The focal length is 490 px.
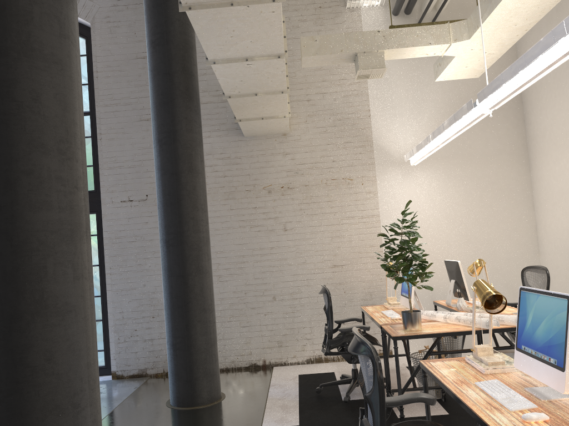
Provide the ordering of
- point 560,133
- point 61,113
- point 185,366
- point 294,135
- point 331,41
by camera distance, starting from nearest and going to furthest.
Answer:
1. point 61,113
2. point 331,41
3. point 185,366
4. point 560,133
5. point 294,135

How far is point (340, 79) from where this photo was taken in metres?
6.49

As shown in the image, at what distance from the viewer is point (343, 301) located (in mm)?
6328

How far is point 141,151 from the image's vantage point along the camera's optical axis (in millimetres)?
6505

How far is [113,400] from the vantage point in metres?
5.40

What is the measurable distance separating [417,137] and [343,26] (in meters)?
1.77

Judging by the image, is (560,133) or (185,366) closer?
(185,366)

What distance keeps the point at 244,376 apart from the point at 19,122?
4.62m

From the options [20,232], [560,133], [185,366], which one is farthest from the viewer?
[560,133]

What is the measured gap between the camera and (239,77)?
13.9 ft

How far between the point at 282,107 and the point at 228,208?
174 cm

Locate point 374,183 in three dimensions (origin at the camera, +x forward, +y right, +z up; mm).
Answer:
(6402, 1173, 485)

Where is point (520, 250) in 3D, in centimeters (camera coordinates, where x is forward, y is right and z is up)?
(631, 302, -38)

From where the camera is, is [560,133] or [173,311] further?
[560,133]

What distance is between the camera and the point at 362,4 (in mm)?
6476

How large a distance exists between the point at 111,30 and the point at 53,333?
5.70 meters

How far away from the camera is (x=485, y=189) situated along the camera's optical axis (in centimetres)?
636

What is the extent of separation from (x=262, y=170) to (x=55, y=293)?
15.1 ft

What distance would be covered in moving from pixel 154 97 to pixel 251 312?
2.90m

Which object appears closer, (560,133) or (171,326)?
(171,326)

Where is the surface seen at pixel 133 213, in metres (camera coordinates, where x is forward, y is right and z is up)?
(6.46, -1.98, 0.09)

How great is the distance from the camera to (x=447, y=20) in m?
6.25

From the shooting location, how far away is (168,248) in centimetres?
503
